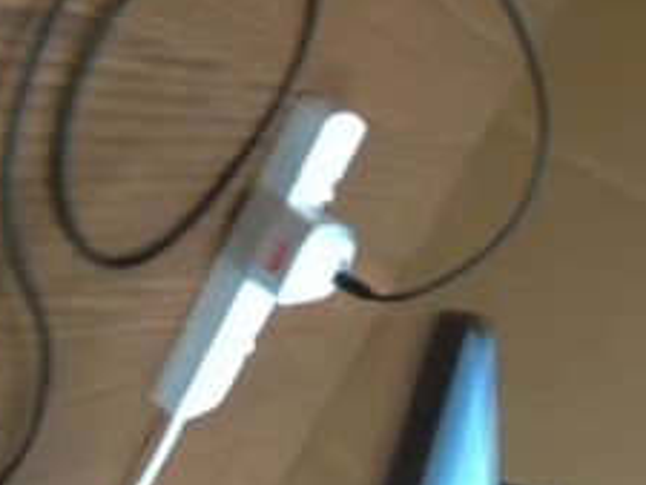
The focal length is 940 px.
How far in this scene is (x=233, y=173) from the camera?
1.613 feet

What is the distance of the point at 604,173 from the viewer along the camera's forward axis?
828mm

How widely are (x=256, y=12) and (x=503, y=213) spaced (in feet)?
1.579

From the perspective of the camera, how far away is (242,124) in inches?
18.69

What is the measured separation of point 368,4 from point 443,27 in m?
0.126

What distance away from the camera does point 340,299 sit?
0.777 m

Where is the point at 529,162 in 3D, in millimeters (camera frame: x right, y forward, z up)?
(184, 853, 71)

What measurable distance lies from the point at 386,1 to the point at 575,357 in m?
0.428

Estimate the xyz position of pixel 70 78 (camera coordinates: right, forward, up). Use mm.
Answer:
(-93, 343, 60)

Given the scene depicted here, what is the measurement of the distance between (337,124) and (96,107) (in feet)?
0.574

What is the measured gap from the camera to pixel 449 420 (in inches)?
4.56

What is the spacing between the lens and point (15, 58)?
31.5 centimetres

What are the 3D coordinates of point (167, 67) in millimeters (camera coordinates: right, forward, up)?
(-65, 393, 72)

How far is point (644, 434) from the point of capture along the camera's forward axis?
818 millimetres

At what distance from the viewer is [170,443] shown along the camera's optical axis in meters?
0.588

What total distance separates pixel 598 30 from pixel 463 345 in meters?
0.766

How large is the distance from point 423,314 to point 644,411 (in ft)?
0.708

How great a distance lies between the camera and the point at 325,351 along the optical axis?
2.704 feet
